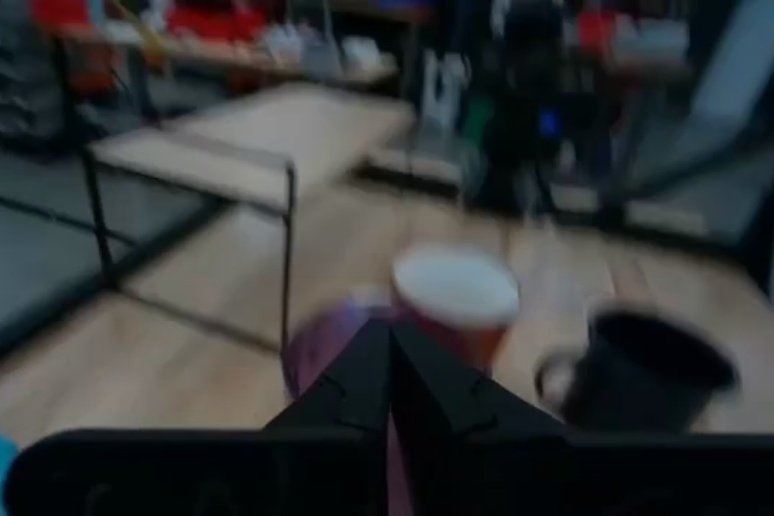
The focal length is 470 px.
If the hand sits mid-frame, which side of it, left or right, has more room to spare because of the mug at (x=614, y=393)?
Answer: Left.
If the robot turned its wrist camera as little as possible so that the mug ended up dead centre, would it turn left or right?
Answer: Right.
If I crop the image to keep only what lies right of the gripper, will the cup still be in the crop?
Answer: Yes.
